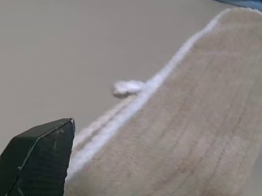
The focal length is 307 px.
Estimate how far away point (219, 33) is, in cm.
35.8
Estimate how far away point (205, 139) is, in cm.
21.4
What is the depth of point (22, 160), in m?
0.067
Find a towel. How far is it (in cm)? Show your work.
Location: (212, 118)
Edges: (93, 121), (243, 185)
Apparent span = √((243 - 93)² + (185 - 121)²) = 163 px
Real span ≈ 11.3 cm
Depth = focal length × real span / apparent span = 307 × 11.3 / 163 = 21.3 cm
